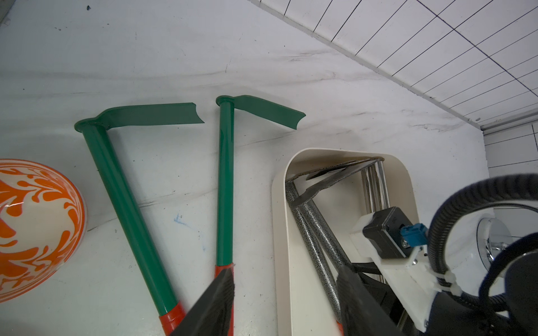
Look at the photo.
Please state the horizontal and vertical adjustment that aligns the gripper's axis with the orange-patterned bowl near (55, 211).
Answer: 24.2 cm left and 4.3 cm down
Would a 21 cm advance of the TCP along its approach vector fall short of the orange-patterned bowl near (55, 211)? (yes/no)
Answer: no
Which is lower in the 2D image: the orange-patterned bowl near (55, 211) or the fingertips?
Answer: the fingertips
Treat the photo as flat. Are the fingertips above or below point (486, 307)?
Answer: above
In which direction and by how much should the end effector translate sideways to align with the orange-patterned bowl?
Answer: 24.2 cm left
